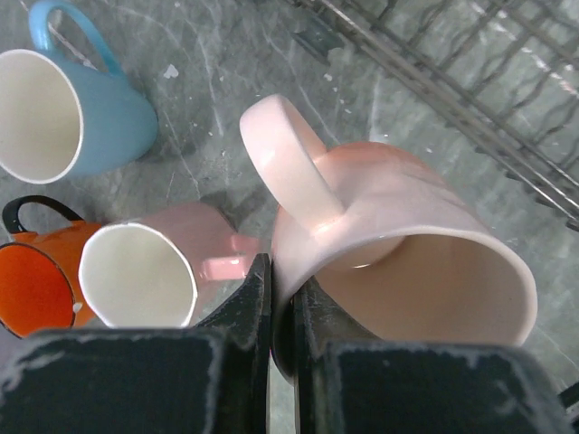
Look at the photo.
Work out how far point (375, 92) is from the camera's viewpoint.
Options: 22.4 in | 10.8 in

10.8 in

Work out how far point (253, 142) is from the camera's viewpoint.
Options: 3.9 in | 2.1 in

3.9 in

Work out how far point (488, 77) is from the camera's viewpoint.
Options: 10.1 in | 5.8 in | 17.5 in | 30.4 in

10.1 in

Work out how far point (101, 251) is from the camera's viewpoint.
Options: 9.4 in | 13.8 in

9.4 in

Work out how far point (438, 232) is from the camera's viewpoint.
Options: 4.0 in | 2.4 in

4.0 in

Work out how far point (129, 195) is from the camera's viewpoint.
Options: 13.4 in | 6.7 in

13.4 in

